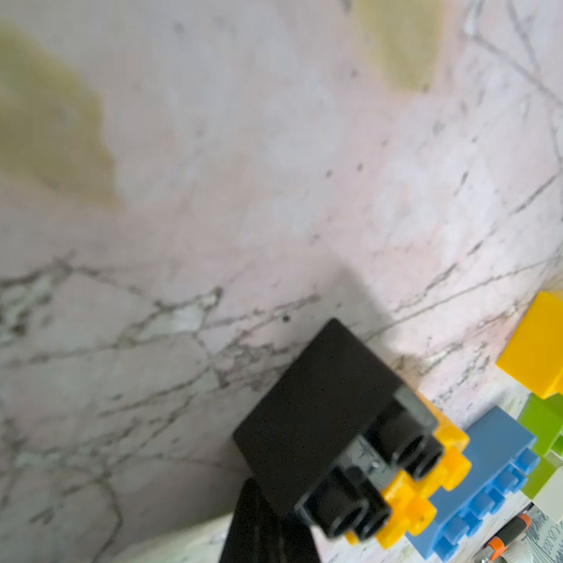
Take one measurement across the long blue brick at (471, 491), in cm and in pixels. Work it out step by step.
True size ≈ 6.8 cm
Edge pixels: (427, 558), (518, 422)
Size in the image = √((518 - 427)² + (558 - 422)²) = 164 px
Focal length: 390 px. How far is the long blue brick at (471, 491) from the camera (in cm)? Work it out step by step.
Distance = focal length · true size / size in the image = 390 · 6.8 / 164 = 16.2 cm
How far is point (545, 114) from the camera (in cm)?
8.7
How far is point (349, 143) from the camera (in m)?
0.060
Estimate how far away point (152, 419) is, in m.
0.066
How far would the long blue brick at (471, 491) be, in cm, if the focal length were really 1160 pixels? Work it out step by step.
Distance = focal length · true size / size in the image = 1160 · 6.8 / 164 = 48.1 cm
